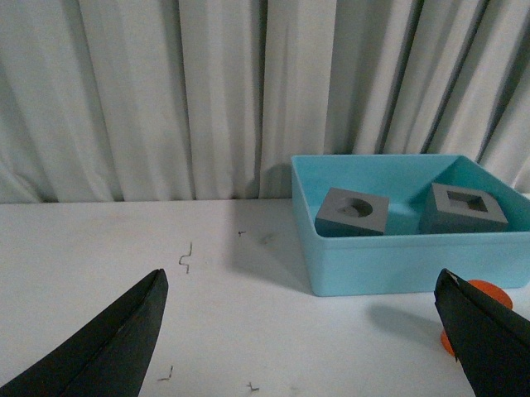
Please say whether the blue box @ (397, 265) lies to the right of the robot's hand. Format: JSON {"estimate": true}
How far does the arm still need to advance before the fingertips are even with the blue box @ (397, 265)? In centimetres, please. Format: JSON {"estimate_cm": 23.0}
